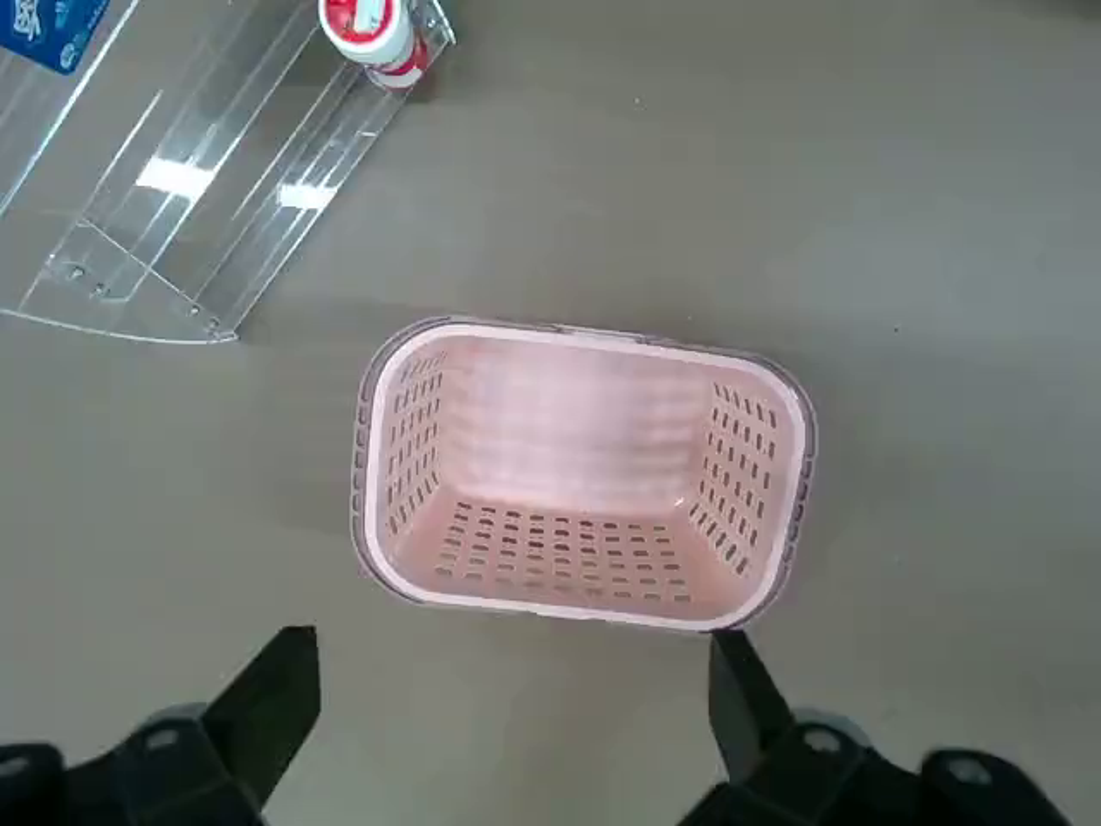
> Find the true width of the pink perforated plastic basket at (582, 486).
20.0cm
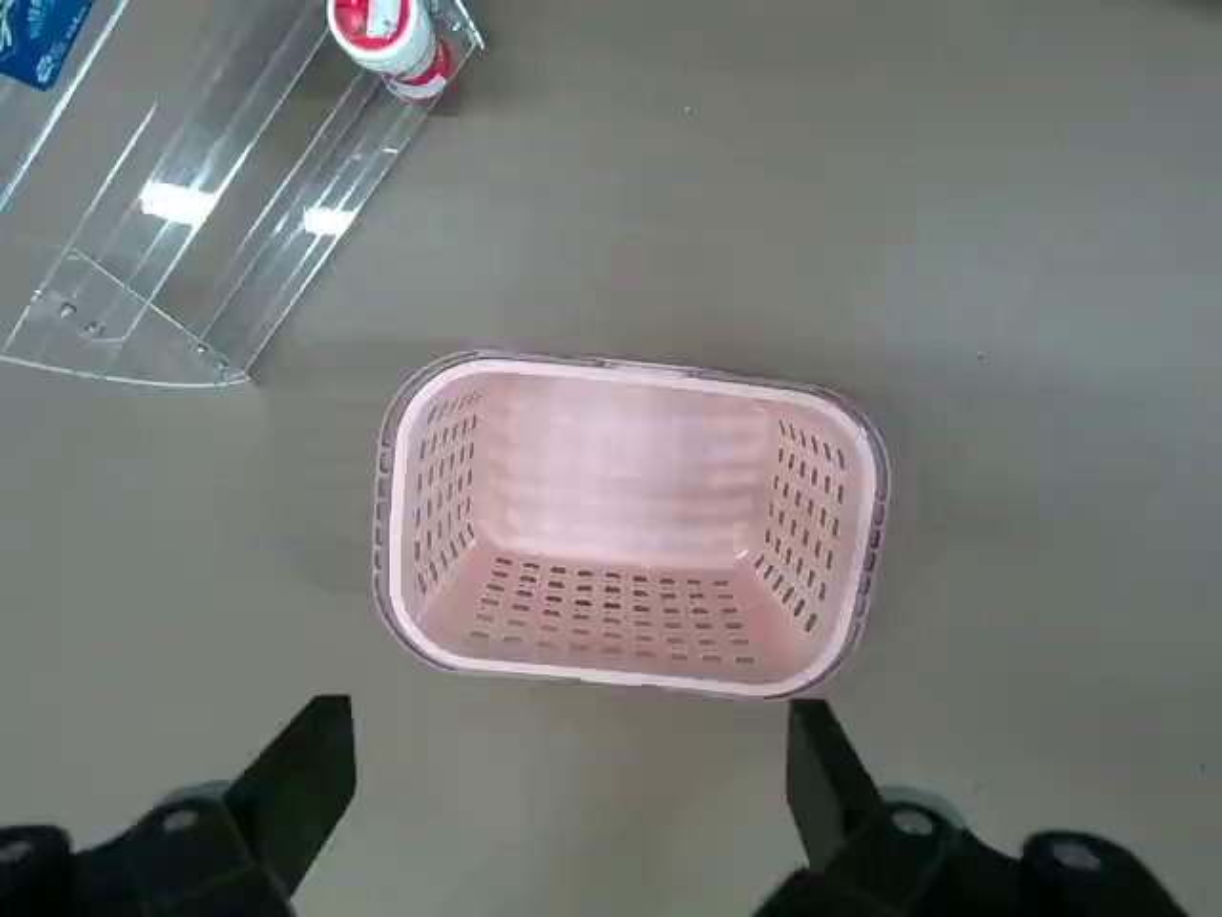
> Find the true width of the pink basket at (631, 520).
20.0cm
